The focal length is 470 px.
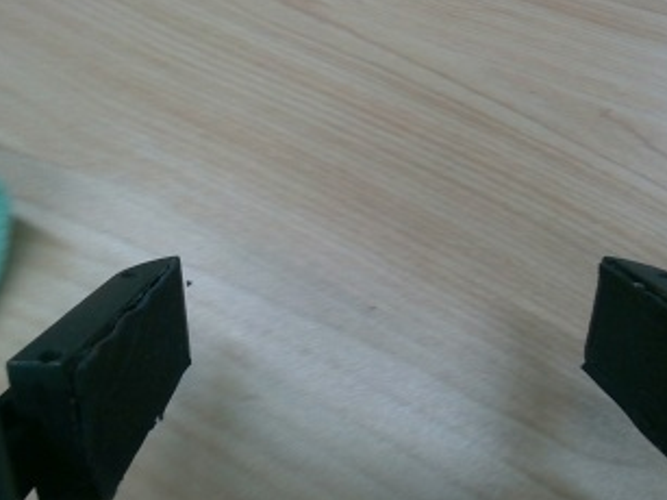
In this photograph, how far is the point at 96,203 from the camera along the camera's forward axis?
0.132 metres

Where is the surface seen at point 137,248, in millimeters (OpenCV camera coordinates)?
(-52, 0, 126)

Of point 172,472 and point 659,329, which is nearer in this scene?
point 659,329

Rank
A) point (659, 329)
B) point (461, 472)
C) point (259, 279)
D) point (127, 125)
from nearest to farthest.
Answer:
point (659, 329) → point (461, 472) → point (259, 279) → point (127, 125)

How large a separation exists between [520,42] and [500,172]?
5.2cm

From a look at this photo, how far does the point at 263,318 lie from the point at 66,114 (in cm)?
9.2

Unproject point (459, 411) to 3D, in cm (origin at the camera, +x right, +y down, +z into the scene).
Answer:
(2.9, 3.7, 10.7)

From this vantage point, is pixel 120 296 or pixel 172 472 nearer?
pixel 120 296

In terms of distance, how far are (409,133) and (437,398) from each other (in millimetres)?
75

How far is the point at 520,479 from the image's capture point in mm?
101

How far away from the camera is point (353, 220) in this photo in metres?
0.128

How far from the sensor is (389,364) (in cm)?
11.2

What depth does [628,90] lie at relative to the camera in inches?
5.65

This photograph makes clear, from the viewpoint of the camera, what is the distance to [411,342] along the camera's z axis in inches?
4.48

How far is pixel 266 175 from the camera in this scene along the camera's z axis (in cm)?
13.5

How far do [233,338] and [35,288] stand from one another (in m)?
0.054

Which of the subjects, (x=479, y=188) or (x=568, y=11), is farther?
(x=568, y=11)

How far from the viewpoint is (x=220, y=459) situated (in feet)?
0.342

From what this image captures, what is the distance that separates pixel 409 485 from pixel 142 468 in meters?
0.058

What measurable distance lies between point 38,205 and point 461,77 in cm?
13.0

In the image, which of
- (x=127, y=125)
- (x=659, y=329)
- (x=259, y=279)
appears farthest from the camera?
(x=127, y=125)

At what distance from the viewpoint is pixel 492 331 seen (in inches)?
4.50

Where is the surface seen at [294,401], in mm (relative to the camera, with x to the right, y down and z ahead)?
(-9, 35, 109)
